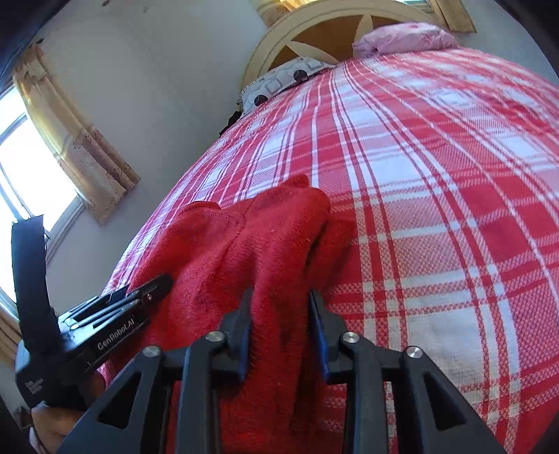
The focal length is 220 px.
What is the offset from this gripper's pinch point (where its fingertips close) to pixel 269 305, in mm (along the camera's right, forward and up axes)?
(-7, -31, 5)

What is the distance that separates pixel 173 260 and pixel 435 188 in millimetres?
234

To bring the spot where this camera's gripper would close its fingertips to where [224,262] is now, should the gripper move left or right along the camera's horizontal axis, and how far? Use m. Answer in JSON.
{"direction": "left", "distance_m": 0.038}

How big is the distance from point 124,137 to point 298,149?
1531 mm

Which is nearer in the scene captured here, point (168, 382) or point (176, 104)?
point (168, 382)

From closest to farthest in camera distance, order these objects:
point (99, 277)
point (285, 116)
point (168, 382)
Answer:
point (168, 382), point (285, 116), point (99, 277)

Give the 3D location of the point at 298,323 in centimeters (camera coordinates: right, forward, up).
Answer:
(0.8, 10.2, -4.2)

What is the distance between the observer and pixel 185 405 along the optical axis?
4.3 centimetres

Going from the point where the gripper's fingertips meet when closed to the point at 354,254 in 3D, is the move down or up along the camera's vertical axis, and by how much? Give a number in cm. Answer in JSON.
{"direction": "up", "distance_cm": 2.6}

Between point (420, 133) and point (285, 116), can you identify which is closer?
point (420, 133)

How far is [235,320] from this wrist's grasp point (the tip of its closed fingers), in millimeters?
46

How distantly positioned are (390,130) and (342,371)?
26.3 cm

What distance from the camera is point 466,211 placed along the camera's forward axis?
0.355 feet

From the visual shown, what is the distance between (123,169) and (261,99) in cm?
99.6

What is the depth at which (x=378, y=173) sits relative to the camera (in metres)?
0.180

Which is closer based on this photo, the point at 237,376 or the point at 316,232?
the point at 237,376

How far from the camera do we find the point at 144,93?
117.7cm

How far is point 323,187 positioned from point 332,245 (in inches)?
3.50

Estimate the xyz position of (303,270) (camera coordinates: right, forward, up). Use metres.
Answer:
(0.012, 0.119, -0.017)

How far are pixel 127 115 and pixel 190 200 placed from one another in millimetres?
1466

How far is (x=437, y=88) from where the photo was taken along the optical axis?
232 millimetres

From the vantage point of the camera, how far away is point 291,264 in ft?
0.363

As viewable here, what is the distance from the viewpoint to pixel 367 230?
14.7 cm

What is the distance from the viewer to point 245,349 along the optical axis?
0.256 ft

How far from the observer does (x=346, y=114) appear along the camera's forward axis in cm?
31.2

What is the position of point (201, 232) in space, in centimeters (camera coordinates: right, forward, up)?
(-7.5, 19.0, 0.6)

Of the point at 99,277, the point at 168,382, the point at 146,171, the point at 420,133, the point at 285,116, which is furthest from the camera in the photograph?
the point at 146,171
